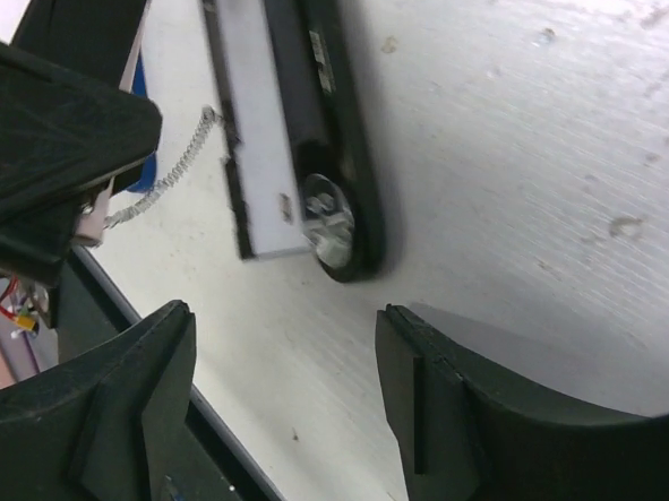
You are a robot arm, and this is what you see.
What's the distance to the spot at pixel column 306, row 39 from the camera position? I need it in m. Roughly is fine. Approx. 0.15 metres
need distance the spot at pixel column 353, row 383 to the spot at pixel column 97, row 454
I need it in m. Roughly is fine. Approx. 0.12 metres
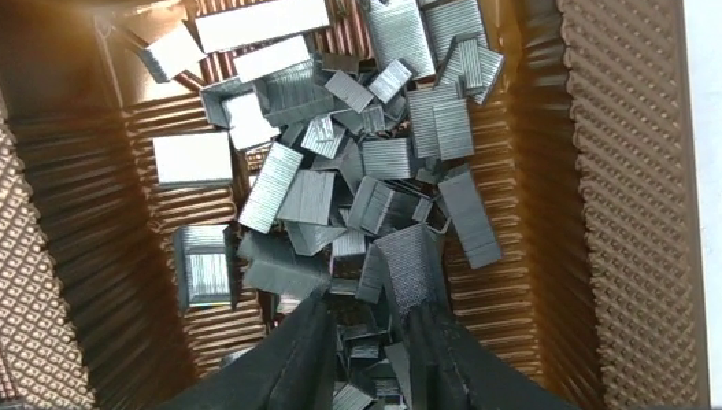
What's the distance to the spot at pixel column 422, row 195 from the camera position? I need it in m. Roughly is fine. Approx. 0.15 metres
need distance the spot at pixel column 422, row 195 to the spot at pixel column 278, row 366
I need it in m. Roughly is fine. Approx. 0.07 metres
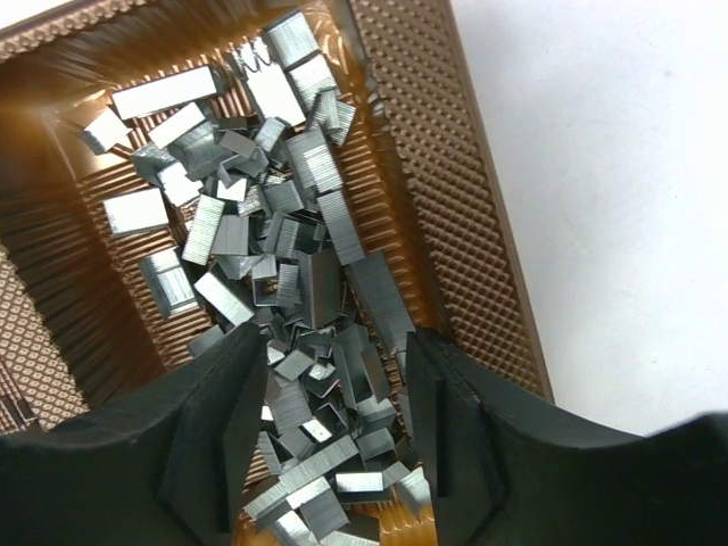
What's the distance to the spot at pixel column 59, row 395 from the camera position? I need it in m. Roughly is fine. Approx. 0.14 metres
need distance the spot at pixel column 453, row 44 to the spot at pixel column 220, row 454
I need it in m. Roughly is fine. Approx. 0.10 metres
